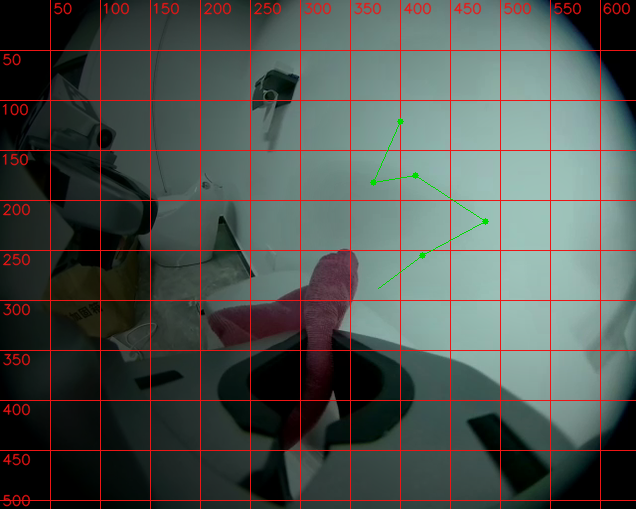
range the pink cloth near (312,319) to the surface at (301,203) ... 43.1 centimetres
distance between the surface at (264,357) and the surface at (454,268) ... 29.0 centimetres
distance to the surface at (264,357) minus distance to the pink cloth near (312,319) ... -3.4 centimetres
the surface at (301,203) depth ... 46.9 centimetres
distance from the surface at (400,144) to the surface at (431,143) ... 5.7 centimetres
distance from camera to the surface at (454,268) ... 20.1 centimetres
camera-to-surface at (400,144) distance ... 22.2 centimetres
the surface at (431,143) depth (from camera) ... 18.4 centimetres
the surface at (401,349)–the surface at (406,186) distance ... 27.0 centimetres
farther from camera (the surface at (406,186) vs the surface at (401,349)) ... the surface at (406,186)
